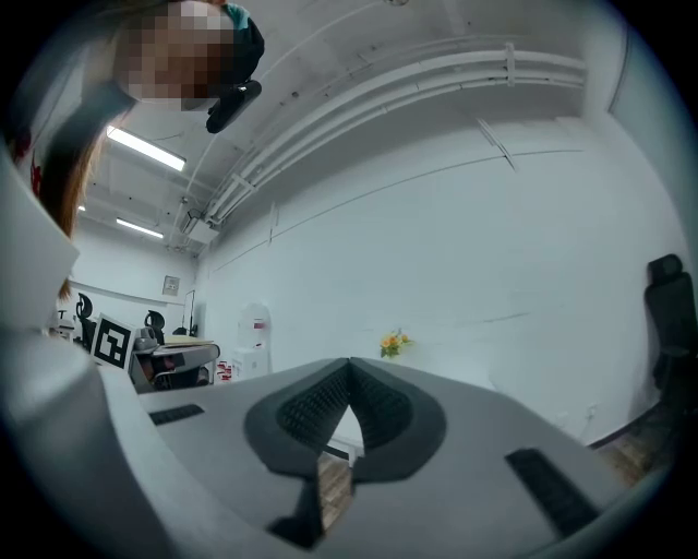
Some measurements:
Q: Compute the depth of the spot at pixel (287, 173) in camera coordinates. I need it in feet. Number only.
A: 6.3
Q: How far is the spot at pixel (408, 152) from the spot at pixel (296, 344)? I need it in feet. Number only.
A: 5.9
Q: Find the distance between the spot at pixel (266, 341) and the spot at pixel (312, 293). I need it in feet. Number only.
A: 2.3
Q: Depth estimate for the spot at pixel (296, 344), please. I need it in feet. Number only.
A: 4.0
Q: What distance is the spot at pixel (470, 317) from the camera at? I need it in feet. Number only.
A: 2.3
